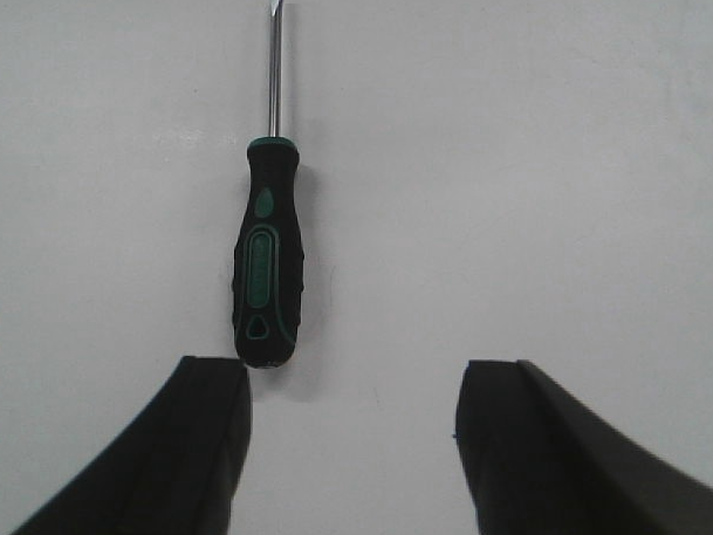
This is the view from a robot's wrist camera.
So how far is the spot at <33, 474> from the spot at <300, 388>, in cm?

12.7 cm

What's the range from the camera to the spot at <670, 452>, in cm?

The spot at <670, 452> sits about 23.8 cm away.

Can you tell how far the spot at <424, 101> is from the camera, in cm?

Somewhere near 29.7 cm.

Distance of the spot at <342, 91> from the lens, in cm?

30.5 cm or so.

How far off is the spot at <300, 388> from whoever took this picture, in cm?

It's roughly 26.4 cm from the lens.

